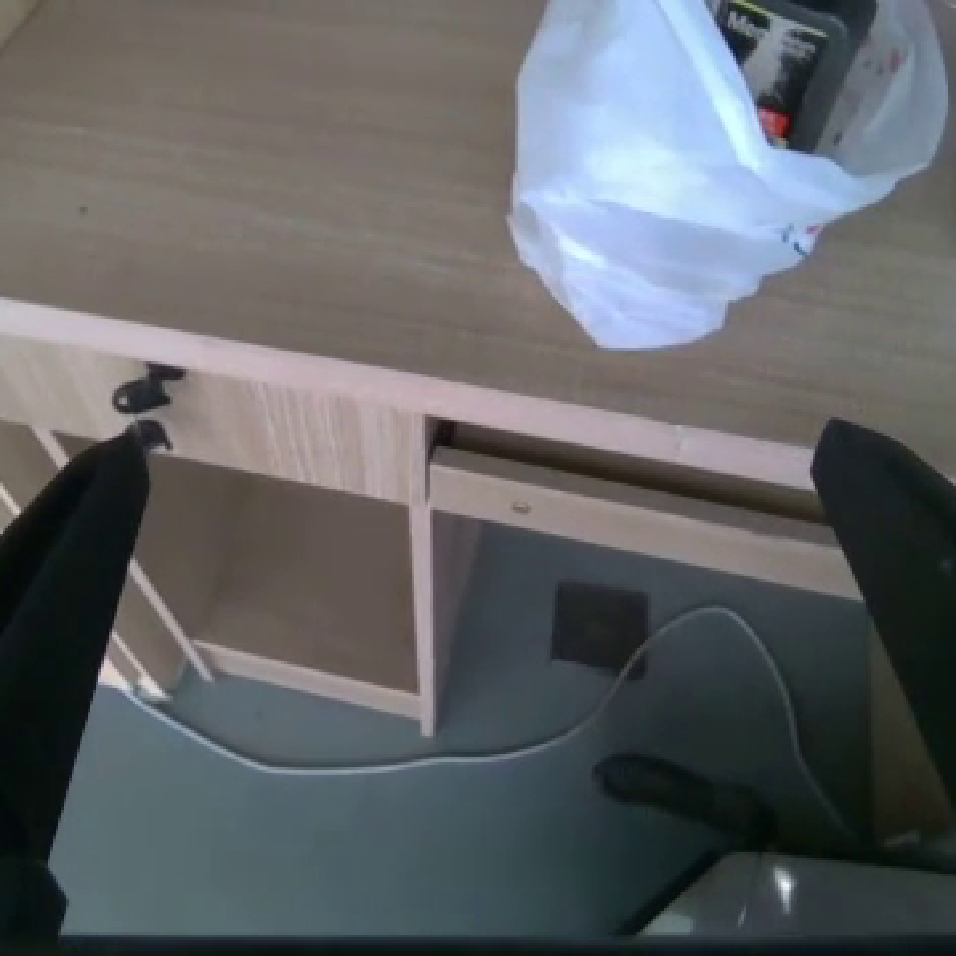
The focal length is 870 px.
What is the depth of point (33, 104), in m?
0.495
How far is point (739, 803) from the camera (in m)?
0.920
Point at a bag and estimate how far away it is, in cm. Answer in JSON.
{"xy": [662, 184], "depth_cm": 31.9}
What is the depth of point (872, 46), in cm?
47.2
